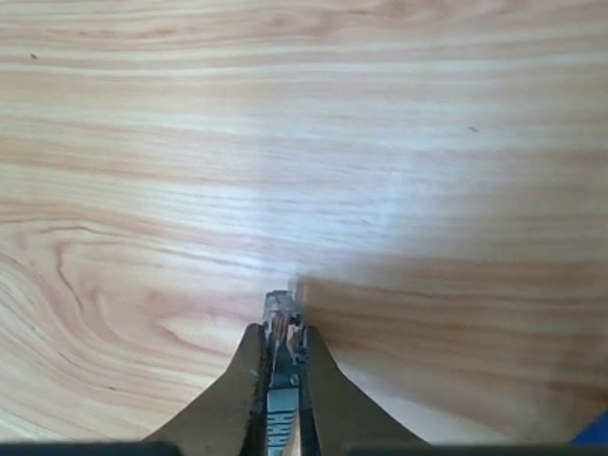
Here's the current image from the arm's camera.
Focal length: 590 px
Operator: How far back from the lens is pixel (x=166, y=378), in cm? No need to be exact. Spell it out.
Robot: eighteen centimetres
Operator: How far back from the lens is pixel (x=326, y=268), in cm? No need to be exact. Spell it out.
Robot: fourteen centimetres
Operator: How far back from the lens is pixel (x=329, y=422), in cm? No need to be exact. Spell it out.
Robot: nine centimetres
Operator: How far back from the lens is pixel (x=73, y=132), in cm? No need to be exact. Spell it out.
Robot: seventeen centimetres
